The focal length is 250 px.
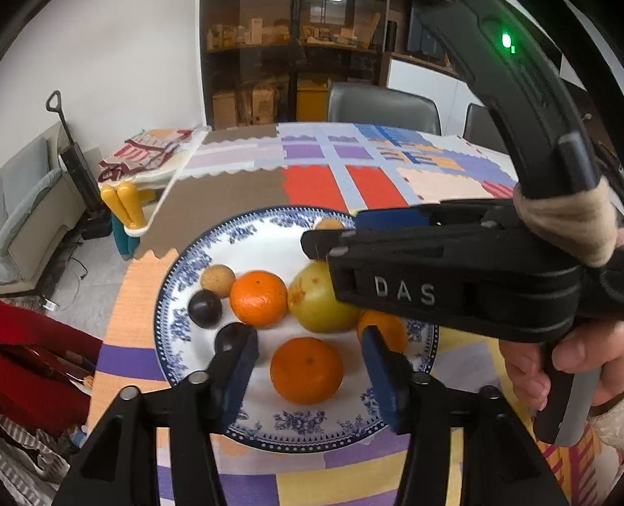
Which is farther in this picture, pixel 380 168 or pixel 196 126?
pixel 196 126

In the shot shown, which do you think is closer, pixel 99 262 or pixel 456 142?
pixel 456 142

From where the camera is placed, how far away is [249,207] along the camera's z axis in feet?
0.904

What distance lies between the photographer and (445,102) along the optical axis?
95.2 cm

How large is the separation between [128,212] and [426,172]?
44.67 inches

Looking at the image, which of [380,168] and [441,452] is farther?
[380,168]

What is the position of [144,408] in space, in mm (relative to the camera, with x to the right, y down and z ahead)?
(-56, 51, 57)

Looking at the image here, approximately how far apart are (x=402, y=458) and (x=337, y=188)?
296 mm

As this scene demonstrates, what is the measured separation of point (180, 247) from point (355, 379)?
0.198m

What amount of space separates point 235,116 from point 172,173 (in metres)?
0.440

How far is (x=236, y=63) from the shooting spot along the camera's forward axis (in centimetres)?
91.1

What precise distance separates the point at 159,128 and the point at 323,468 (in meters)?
1.705

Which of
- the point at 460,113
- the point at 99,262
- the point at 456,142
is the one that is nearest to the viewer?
the point at 456,142

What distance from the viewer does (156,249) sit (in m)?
0.219

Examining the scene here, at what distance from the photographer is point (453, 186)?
362 millimetres

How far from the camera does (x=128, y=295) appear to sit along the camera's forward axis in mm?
176

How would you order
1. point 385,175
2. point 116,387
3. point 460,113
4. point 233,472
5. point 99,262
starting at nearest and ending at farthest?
point 233,472 < point 116,387 < point 385,175 < point 460,113 < point 99,262

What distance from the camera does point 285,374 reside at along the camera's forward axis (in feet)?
0.387

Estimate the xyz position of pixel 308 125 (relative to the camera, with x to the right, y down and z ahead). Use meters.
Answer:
(-0.008, -0.296, 0.523)

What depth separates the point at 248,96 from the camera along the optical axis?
103.8 cm

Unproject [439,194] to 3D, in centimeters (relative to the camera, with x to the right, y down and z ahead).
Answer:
(19.1, -9.1, 33.3)

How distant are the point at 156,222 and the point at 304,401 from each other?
253mm

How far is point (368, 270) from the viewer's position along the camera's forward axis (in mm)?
74
